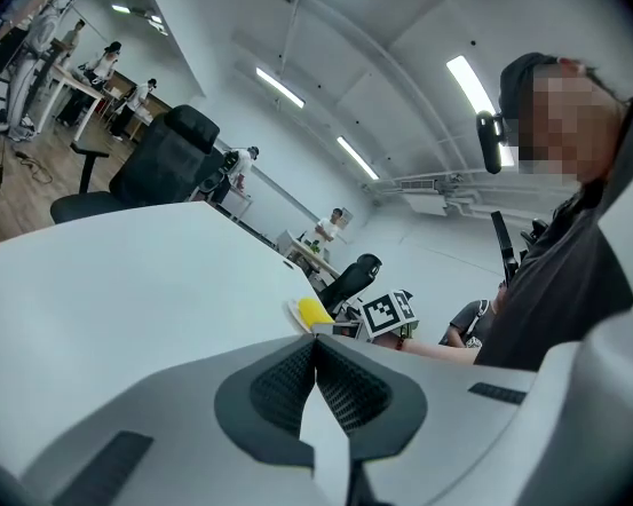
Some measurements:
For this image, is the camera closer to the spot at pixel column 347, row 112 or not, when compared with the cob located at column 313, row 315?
No
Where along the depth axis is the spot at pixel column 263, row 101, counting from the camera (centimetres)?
365.3
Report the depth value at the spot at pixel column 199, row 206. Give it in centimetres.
60.1
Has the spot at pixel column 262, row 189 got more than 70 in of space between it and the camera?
Yes
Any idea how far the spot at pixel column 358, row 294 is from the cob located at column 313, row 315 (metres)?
3.551
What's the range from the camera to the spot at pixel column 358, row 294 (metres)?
3.731
